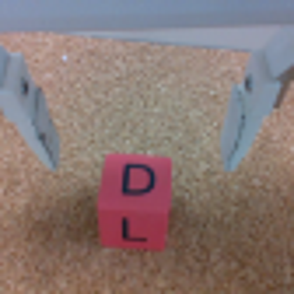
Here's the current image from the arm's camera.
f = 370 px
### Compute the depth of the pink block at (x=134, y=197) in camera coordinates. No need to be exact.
Around 17cm.

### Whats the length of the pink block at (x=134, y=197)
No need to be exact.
Around 5cm.

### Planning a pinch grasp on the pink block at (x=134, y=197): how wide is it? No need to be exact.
Around 3cm.

